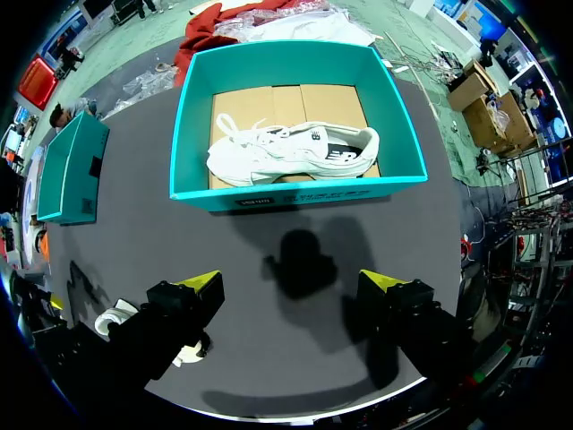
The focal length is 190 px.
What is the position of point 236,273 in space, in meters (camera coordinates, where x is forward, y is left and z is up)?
(0.336, 0.098, -0.127)

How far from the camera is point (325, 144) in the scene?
0.838 feet

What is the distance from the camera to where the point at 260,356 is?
1.022 feet

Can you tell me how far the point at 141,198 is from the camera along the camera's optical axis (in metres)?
0.348

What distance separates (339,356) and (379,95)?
560 millimetres

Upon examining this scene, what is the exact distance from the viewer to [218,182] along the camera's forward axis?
352mm

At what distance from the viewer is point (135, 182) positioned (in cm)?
35.3

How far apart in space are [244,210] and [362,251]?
0.795 feet

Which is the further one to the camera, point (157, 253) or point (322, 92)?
point (322, 92)

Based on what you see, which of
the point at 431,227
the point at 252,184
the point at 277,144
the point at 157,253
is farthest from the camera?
the point at 431,227

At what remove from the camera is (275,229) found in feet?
1.149

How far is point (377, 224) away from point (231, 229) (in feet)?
0.954

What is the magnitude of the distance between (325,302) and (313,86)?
0.478 meters

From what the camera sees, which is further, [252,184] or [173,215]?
[173,215]

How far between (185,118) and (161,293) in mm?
277

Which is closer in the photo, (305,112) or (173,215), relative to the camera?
(173,215)

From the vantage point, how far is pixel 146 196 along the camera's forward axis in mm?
349

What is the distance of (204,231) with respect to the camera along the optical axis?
34.5cm

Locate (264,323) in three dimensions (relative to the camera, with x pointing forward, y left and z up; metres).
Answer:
(0.324, 0.048, -0.232)

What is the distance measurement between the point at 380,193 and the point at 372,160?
7.9 cm

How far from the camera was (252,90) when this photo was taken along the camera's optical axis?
38.0 centimetres

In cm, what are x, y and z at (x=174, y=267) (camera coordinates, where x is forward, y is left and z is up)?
(33.2, 24.0, -12.7)

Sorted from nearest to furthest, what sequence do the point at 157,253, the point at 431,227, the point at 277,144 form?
1. the point at 277,144
2. the point at 157,253
3. the point at 431,227
